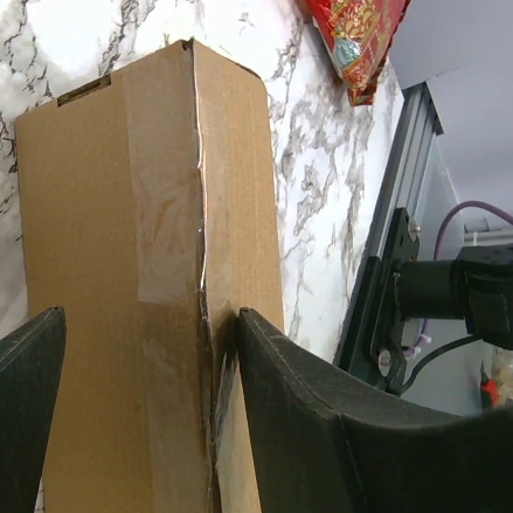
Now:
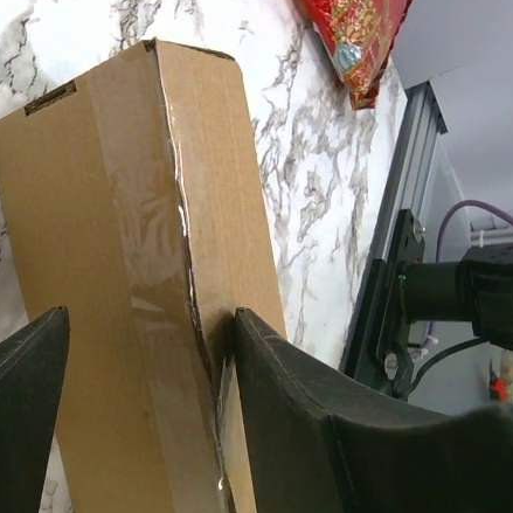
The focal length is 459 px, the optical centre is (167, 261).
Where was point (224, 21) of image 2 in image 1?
[225, 12]
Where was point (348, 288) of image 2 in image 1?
[343, 283]
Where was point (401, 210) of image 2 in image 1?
[396, 209]
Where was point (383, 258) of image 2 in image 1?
[379, 256]
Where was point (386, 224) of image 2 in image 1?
[381, 222]
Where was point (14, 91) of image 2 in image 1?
[13, 70]
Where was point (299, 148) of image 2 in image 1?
[297, 142]
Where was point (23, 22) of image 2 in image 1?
[24, 2]
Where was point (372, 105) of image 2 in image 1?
[369, 102]
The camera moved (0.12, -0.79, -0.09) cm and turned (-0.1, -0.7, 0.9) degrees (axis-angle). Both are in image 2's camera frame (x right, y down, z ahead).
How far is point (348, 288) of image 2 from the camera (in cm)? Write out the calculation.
Same point in image 1: (343, 283)
Lens distortion: small
Without the rotation = (343, 283) rotated by (0.1, 0.7, -0.9) degrees = (350, 279)
Parallax in y = 279 - 288 = -9 px, too small to triangulate
Estimated depth: about 42.6 cm
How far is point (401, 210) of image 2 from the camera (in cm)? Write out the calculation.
Same point in image 1: (396, 209)
Lens distortion: small
Without the rotation = (396, 209) rotated by (0.1, 0.7, -0.9) degrees = (402, 204)
Parallax in y = 204 - 210 = -6 px, too small to triangulate
Estimated depth: about 53.2 cm
